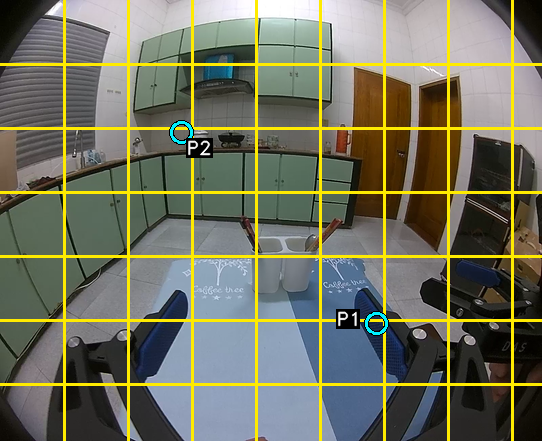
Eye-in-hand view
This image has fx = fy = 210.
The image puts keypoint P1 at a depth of 3.4 inches.
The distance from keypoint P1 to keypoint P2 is 115.4 inches.
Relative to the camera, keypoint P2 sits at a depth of 93.1 inches.
